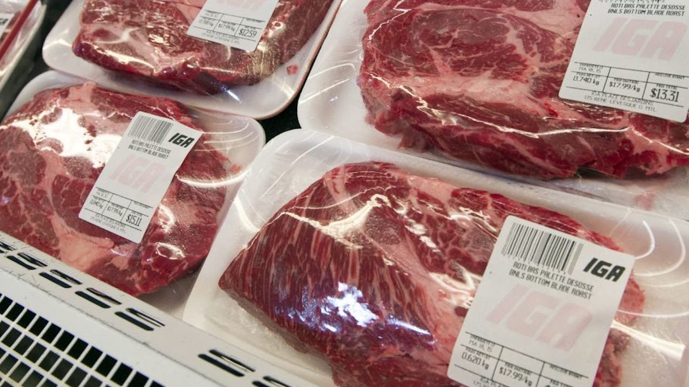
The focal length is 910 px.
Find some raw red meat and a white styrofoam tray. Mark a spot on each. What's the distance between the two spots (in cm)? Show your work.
Raw red meat: at (395, 283), depth ≈ 44.4 cm
White styrofoam tray: at (235, 96), depth ≈ 57.9 cm
Difference in the image plane ≈ 13.3 cm
Depth difference = 57.9 - 44.4 = 13.5 cm
Straight-line distance = √(difference in the image plane² + depth difference²) = √(13.3² + 13.5²) = 19.0 cm
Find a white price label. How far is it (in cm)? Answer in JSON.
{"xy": [138, 175], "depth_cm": 53.6}
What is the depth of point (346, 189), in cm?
48.2
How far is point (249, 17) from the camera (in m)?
0.570
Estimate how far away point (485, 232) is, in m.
0.443
